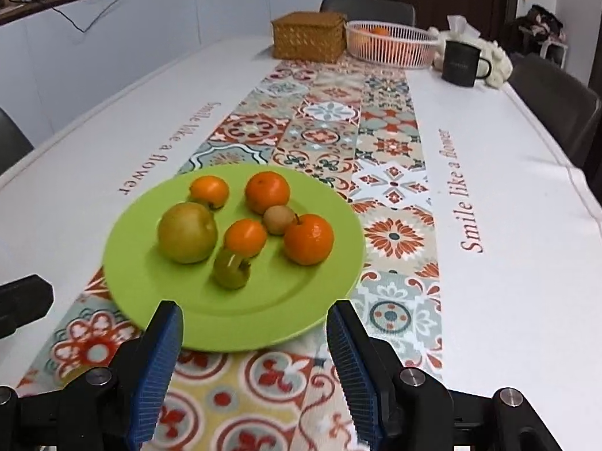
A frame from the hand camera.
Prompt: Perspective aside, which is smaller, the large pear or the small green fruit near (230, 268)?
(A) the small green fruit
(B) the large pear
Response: A

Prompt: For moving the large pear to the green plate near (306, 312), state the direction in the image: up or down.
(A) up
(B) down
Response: B

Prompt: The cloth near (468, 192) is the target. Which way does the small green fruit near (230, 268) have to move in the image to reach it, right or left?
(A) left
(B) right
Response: B

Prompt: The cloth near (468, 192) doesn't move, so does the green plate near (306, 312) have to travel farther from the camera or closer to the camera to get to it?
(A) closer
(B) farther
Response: B

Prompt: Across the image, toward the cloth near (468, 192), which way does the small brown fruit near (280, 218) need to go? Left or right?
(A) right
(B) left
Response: A

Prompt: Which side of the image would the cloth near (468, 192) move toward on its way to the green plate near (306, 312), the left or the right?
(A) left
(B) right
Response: A

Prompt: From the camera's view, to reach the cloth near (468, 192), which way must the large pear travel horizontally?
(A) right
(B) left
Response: A

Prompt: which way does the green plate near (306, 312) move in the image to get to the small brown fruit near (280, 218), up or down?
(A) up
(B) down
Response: A

